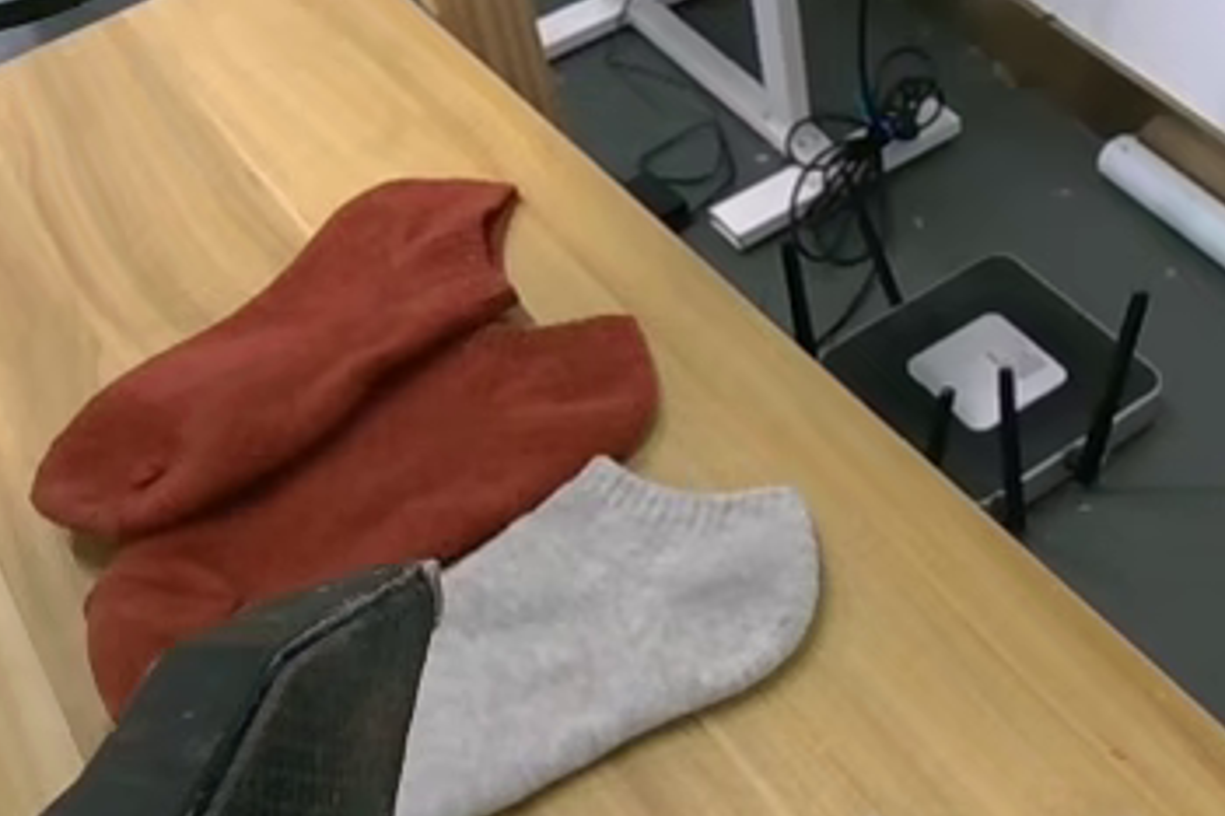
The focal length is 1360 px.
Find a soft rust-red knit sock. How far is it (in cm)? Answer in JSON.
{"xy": [397, 278], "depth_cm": 46.2}
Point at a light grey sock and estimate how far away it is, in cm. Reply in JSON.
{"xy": [624, 607], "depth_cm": 36.5}
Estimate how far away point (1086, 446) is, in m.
1.134
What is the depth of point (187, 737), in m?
0.071
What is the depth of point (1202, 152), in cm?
130.5
